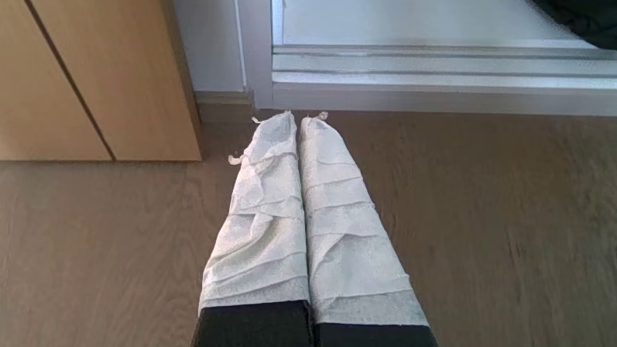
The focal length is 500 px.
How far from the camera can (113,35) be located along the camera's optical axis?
1.928ft

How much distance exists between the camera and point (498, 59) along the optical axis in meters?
0.927

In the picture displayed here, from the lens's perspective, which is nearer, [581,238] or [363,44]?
[581,238]

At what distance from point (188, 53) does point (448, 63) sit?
1.502ft

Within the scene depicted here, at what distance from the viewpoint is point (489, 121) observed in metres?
0.946

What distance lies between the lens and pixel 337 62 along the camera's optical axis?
2.987ft

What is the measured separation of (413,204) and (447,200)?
0.056 metres

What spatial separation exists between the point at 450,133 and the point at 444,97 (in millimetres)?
65

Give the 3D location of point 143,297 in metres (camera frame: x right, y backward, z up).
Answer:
(-0.252, -0.748, -0.190)

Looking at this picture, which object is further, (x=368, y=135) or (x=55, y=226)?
(x=368, y=135)

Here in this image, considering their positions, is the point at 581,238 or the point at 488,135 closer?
the point at 581,238

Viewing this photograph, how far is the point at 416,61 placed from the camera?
3.005ft

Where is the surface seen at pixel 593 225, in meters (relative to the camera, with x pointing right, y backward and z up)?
(0.444, -0.855, -0.080)

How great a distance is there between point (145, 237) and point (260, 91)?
32.3cm

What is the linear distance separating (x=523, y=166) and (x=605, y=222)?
143 millimetres

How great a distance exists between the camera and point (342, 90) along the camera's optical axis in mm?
905

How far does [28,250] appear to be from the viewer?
772 mm

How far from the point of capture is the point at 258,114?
0.916m

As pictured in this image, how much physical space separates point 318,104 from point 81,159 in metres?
0.440

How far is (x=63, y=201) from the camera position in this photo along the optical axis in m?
0.819

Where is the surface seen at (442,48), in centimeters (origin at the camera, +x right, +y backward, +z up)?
(23.8, -93.5, 22.7)
